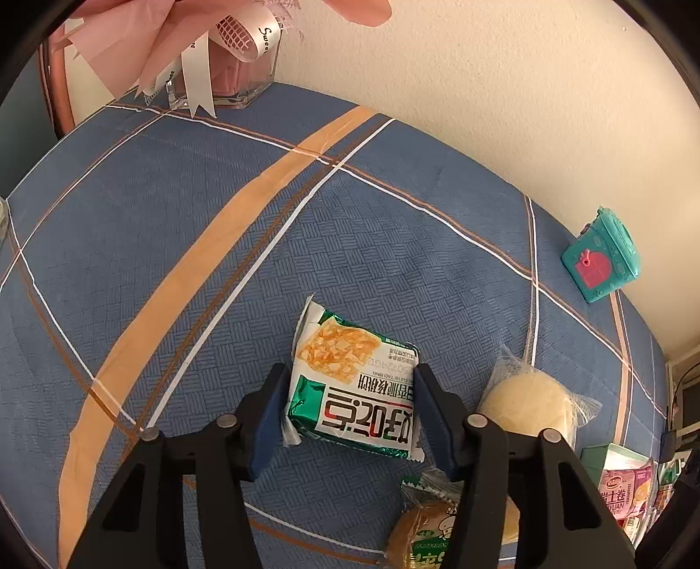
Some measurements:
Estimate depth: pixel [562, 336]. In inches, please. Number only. 7.1
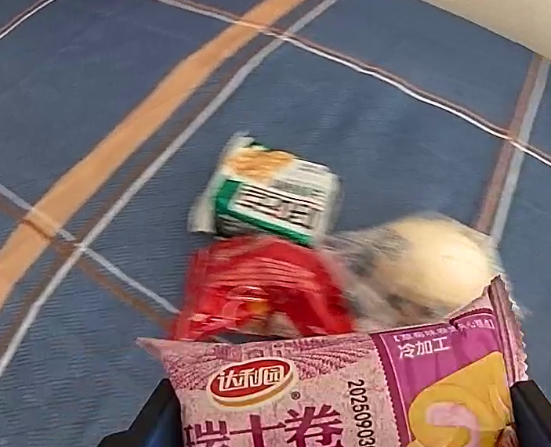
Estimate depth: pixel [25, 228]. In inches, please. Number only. 9.9
